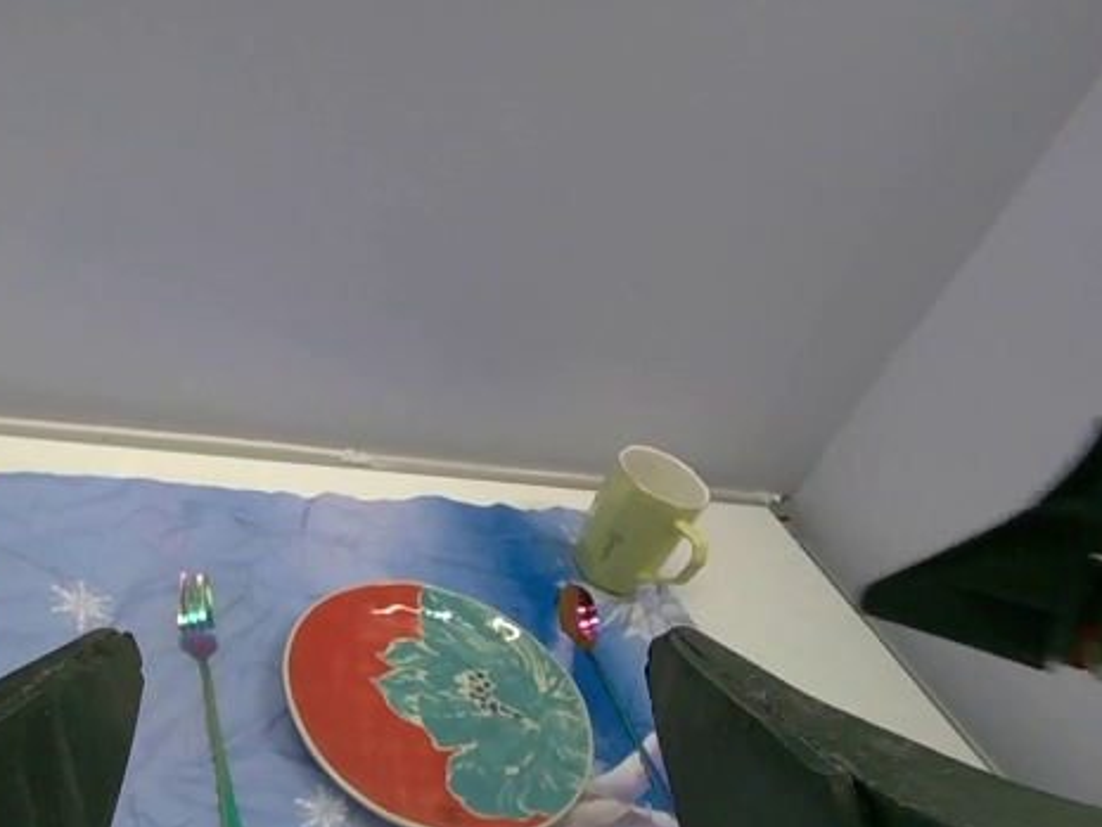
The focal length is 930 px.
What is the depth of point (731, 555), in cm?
92.9
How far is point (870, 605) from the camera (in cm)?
39.3
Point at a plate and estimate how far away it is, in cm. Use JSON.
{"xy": [437, 712], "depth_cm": 61.5}
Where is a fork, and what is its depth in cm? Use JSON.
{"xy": [195, 610], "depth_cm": 60.9}
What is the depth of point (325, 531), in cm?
71.9
